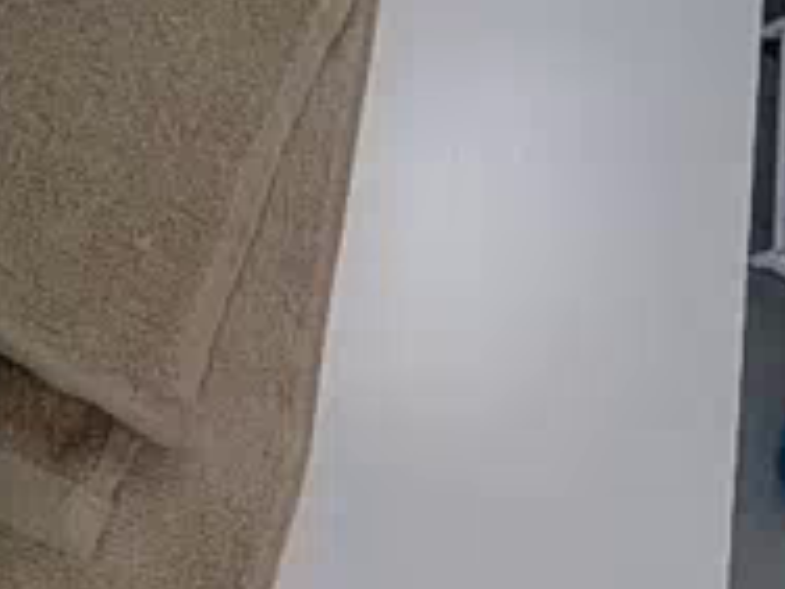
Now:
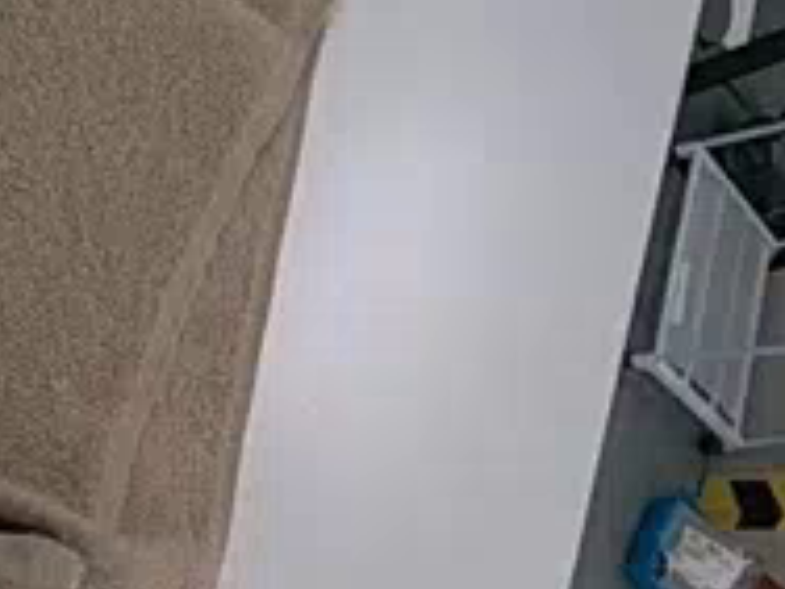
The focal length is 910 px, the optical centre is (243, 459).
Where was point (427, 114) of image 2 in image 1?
[509, 31]
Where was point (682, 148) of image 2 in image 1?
[769, 29]
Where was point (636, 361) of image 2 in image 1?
[757, 261]
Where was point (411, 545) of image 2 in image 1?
[568, 447]
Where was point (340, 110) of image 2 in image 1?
[424, 43]
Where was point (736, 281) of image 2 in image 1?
out of view
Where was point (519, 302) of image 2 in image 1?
[633, 196]
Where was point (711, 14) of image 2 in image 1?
out of view
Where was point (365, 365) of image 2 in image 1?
[492, 281]
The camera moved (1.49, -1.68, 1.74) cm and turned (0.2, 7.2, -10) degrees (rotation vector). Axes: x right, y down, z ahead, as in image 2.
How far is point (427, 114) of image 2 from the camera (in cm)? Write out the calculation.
In image 1: (509, 31)
Lens distortion: small
Corrected for the turn = (509, 31) rotated by (-0.2, -7.2, 10) degrees = (456, 90)
Shift in x = 456 - 427 = 29 px
Pixels from centre = 456 - 243 = 213 px
Depth = (focal length · move right - pixels from centre · move ahead) / shift = (910 · 1.49 - 213 · 1.74) / 29 = (1355.9 - 370.62) / 29 = 985.28 / 29 = 34.0 cm
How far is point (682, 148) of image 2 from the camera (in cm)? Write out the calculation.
In image 1: (769, 29)
Lens distortion: small
Corrected for the turn = (769, 29) rotated by (-0.2, -7.2, 10) degrees = (686, 142)
Shift in y = 142 - 148 = -6 px, too small to triangulate
Depth by eye ≈ 196.3 cm
